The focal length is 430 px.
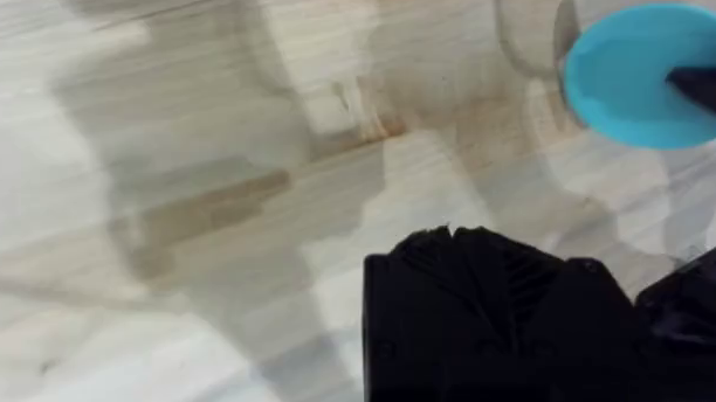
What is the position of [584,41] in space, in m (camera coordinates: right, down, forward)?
(0.158, -0.111, 0.300)

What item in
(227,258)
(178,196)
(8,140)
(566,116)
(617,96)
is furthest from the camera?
(566,116)

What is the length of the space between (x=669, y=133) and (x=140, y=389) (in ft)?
1.335

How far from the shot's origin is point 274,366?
31.3 centimetres

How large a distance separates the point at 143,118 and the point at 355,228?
15.1 cm

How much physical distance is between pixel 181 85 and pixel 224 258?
106 millimetres

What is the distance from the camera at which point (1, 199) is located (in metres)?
0.202

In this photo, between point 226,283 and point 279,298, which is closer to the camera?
point 226,283

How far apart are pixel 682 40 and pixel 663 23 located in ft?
0.051

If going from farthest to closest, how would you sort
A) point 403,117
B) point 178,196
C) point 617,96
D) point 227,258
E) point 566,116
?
point 566,116
point 617,96
point 403,117
point 227,258
point 178,196

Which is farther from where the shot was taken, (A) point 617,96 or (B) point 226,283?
(A) point 617,96

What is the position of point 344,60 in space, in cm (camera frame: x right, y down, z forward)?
(-0.8, -8.4, 25.6)

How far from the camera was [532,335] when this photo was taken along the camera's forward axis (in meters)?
0.129

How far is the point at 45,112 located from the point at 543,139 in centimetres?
34.3

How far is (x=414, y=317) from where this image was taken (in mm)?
137

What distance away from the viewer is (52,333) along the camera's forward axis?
0.235m

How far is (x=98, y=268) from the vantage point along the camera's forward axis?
0.767 feet

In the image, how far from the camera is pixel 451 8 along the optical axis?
277 mm

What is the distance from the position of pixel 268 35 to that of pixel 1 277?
0.185 meters

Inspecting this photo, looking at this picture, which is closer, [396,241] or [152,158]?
[152,158]

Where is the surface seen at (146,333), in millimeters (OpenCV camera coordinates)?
(-130, 82, 260)

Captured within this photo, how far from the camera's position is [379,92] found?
27.4cm

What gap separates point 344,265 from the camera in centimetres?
31.1
